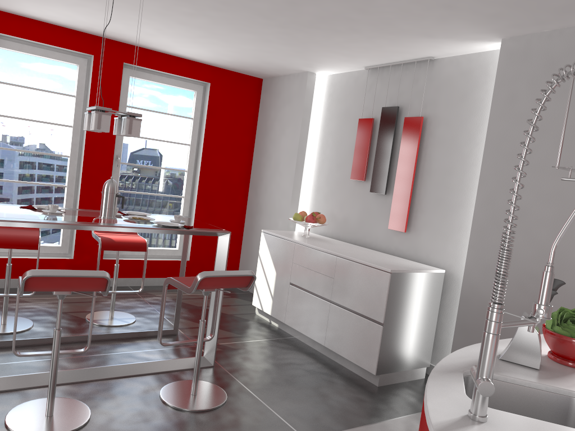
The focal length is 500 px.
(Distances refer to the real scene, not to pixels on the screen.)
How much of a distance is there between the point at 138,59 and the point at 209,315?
3070 mm

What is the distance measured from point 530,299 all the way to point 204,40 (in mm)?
3499

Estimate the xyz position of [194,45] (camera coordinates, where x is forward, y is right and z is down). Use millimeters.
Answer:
(4914, -923, -1676)

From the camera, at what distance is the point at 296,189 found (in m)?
5.51

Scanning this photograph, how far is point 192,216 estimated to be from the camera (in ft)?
19.5

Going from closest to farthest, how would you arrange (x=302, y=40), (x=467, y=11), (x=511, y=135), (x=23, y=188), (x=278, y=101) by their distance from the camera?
(x=467, y=11), (x=511, y=135), (x=302, y=40), (x=23, y=188), (x=278, y=101)

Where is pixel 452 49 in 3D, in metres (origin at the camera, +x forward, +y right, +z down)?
(3.91, 1.30, -1.30)

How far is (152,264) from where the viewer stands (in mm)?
5694

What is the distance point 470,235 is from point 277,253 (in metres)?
1.87

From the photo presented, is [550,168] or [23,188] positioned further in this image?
[23,188]

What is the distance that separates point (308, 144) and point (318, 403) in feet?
10.3

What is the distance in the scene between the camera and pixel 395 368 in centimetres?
375

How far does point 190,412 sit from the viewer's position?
2.92m

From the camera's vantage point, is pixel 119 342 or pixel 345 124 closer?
pixel 119 342

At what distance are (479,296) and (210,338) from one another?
1.90 meters

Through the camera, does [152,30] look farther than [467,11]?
Yes

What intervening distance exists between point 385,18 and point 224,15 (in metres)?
1.23

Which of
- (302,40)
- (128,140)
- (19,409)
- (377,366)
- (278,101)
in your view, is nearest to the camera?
(19,409)

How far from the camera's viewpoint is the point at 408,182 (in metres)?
4.31

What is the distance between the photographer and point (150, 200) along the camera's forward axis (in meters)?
5.70

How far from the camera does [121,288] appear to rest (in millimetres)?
5438

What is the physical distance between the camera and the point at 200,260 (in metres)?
6.02

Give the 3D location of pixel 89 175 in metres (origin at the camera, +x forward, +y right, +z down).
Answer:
(5.18, -2.06, -0.41)
